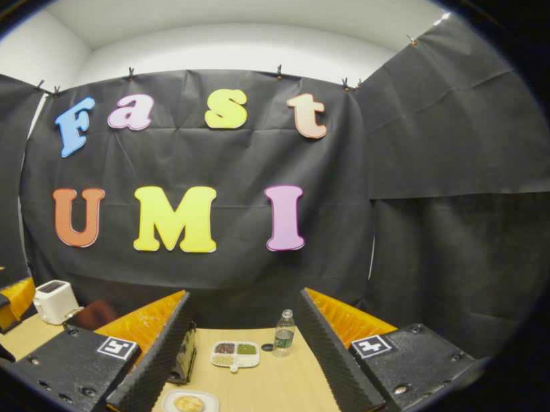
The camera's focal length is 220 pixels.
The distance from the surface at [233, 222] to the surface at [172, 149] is 43 cm.
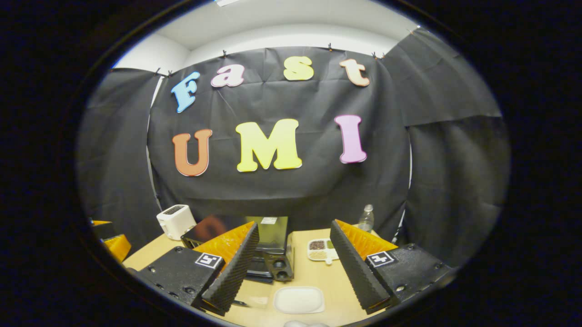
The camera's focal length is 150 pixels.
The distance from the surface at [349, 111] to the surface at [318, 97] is 20 cm.
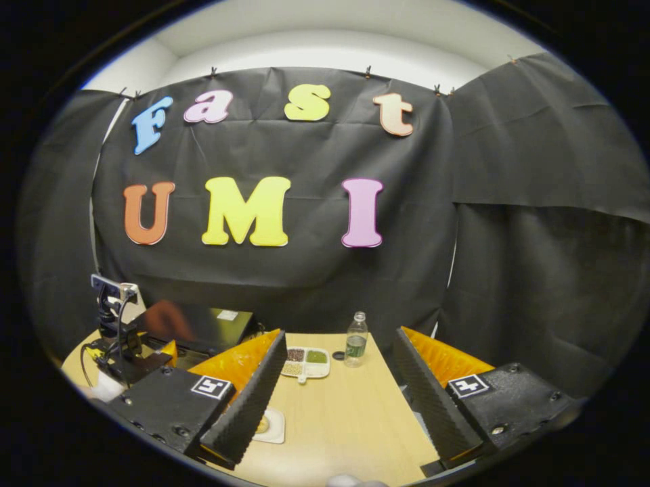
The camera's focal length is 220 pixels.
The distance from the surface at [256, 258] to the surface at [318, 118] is 69 cm.
